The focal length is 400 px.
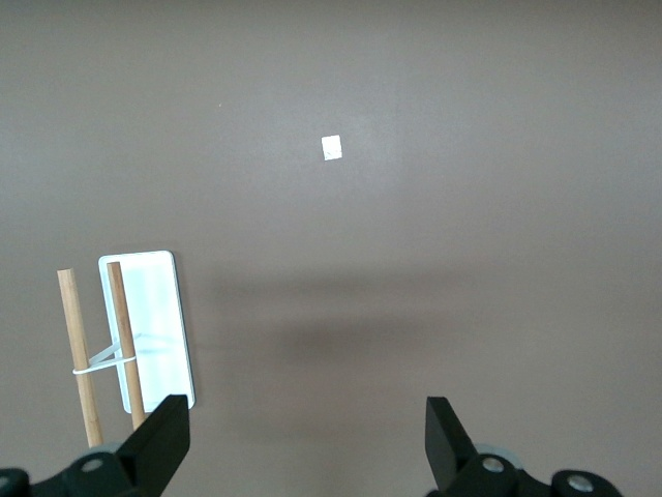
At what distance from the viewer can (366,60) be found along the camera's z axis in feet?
1.72

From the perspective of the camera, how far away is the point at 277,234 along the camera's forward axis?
0.56 metres

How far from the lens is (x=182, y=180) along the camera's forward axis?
55.3cm

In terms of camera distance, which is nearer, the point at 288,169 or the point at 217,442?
the point at 288,169

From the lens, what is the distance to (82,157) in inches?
21.71

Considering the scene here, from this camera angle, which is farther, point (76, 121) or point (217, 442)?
point (217, 442)

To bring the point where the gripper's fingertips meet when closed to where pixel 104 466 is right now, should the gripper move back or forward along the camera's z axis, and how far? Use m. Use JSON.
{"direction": "back", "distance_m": 0.061}

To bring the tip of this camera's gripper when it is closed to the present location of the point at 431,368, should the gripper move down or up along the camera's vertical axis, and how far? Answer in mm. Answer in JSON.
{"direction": "down", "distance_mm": 105}

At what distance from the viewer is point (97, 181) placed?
0.56 meters

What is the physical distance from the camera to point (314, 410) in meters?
0.60

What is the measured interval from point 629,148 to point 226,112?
544mm

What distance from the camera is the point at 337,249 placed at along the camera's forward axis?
56.1cm

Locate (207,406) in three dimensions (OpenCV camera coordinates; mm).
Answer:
(-191, 231, 600)

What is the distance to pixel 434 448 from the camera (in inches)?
5.31

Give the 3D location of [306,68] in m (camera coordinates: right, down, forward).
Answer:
(-0.036, -0.243, 0.528)

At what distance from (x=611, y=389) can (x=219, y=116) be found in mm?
681

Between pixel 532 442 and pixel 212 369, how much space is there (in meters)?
0.49

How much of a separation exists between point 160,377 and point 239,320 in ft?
0.48

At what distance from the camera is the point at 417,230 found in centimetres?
55.5

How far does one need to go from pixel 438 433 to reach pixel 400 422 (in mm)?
509

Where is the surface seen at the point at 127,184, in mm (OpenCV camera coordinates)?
(-288, -95, 555)

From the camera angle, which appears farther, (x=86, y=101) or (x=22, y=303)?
(x=22, y=303)

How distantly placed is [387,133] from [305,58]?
14.5 centimetres

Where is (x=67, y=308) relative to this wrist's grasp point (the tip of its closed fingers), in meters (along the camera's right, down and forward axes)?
(-0.289, -0.001, 0.281)

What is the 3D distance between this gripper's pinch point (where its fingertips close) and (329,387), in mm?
448
